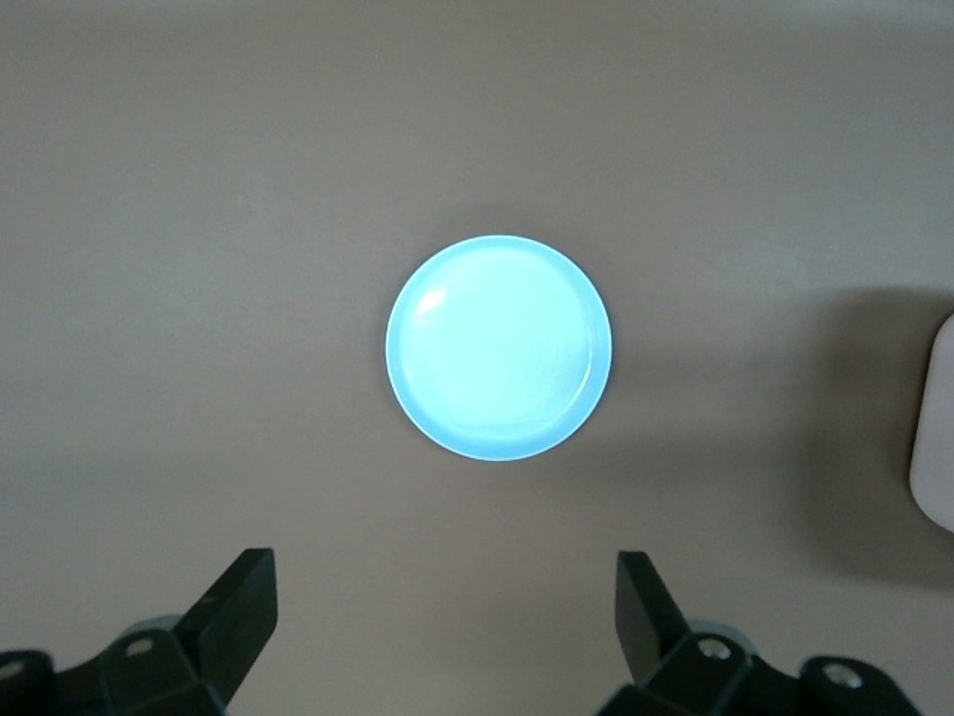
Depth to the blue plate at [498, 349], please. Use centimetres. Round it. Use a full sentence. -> The depth of the blue plate at [498, 349] is 49 cm.
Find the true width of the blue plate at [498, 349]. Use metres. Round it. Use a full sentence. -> Side to side, the width of the blue plate at [498, 349] is about 0.18 m.
